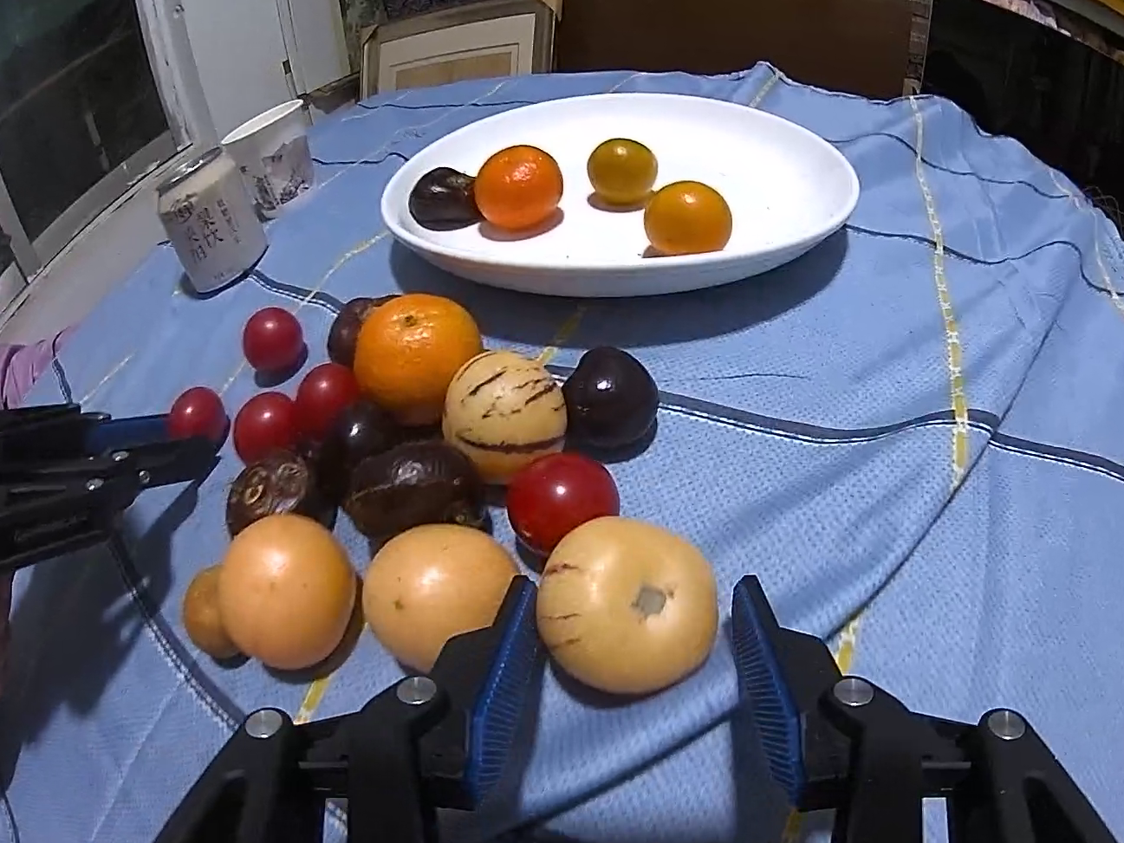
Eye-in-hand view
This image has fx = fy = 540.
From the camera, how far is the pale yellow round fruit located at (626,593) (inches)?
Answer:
4.3 in.
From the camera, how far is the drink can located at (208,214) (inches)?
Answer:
8.9 in.
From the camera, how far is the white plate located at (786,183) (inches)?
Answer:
10.8 in.
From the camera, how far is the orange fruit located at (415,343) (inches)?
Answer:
6.2 in.
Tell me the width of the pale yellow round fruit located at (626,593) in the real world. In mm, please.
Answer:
41 mm.
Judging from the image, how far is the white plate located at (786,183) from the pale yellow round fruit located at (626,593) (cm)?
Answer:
26.6 cm.
